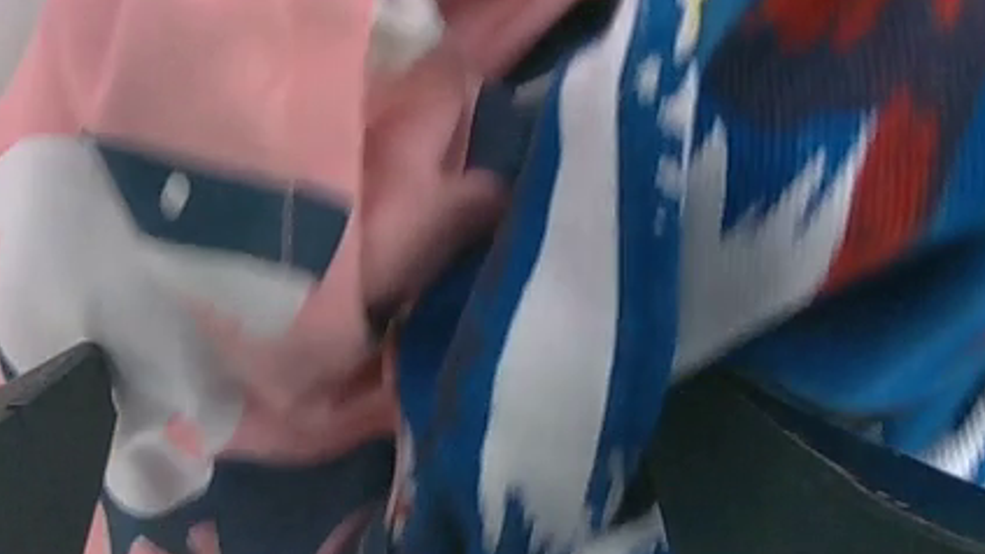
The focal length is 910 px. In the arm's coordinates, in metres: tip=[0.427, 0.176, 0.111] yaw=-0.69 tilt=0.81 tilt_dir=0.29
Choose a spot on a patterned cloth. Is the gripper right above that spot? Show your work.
Patterned cloth: at (336, 152)
Where the gripper would land: (376, 363)
Error right in the image ~ -0.016 m
Error up in the image ~ 0.038 m
Image right, in the arm's axes = (cos(yaw), sin(yaw)) = (cos(-0.69), sin(-0.69)) = (0.771, -0.637)
Image up, in the arm's axes = (-sin(yaw), cos(yaw)) = (0.637, 0.771)
Move = error right * image right + error up * image up = -0.016 * (0.771, -0.637) + 0.038 * (0.637, 0.771) = (0.012, 0.039) m
Target = tip + move = (0.427, 0.176) + (0.012, 0.039) = (0.439, 0.215) m
Distance to move = sqrt(0.012**2 + 0.039**2) = 0.041 m
Lined up (within 0.02 m)? 0.041 >= 0.02, so no
